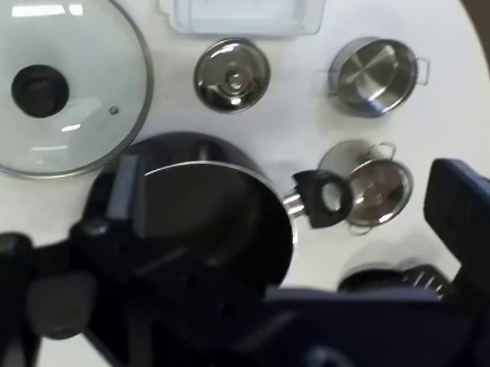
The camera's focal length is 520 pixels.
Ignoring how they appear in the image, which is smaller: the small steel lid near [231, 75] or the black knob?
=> The black knob.
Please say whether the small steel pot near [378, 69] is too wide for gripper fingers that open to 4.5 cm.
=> Yes.
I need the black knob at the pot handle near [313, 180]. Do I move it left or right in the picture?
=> Right.
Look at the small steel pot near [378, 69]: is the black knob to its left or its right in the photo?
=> Left.
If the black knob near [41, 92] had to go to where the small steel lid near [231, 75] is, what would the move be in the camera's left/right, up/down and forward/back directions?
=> Right: 19.6 cm / up: 2.3 cm / forward: 6.4 cm.
